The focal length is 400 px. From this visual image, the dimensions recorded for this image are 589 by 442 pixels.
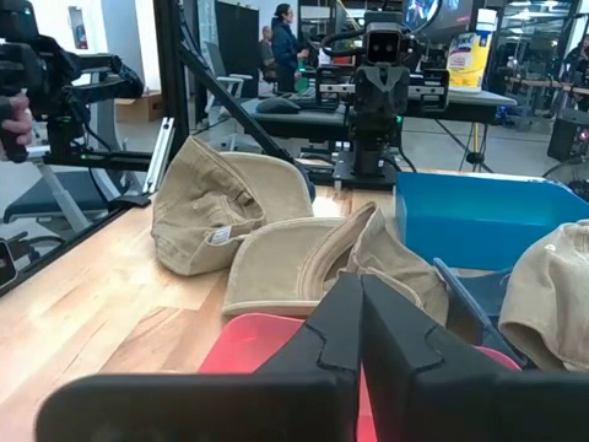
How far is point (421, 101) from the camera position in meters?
0.56

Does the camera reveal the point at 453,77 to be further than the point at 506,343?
Yes

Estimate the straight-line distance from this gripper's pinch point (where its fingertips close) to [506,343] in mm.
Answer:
213

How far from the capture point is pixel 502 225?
451mm

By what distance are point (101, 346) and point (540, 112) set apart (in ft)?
20.92

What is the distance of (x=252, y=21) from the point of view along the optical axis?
16.118ft

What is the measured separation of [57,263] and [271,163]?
0.29 meters

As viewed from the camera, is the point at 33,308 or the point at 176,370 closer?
the point at 176,370

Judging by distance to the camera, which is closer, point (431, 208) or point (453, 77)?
point (431, 208)

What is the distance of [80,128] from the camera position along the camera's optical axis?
827 millimetres

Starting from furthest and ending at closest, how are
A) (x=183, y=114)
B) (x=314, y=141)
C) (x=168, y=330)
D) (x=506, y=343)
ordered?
(x=314, y=141) → (x=183, y=114) → (x=168, y=330) → (x=506, y=343)

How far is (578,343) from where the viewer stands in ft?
0.83

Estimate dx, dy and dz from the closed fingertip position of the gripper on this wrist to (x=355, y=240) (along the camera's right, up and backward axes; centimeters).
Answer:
(5.2, -0.3, -34.9)

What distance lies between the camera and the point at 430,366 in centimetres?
5.9

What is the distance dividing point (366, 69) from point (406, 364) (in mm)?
528

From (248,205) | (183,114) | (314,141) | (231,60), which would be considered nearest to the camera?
(248,205)

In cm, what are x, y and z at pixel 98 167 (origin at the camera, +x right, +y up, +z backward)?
(-39.5, 10.8, -83.5)

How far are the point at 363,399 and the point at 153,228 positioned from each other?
0.34 metres

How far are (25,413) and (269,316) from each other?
182 millimetres

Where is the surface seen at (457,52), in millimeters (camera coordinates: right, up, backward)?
(464, 481, -1098)

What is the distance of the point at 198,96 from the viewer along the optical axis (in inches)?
34.53

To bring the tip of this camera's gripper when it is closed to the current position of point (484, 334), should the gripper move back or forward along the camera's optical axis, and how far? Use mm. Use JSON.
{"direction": "forward", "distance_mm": 167}

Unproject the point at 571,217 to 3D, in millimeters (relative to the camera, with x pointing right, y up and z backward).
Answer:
(395, 4, -535)

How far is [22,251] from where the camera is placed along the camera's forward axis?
448 mm

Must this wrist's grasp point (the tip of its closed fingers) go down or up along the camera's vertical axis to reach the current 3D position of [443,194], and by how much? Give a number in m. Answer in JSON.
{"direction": "up", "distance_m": 0.062}

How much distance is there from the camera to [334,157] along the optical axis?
89.5 centimetres

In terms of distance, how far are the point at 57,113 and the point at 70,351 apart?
0.62 meters
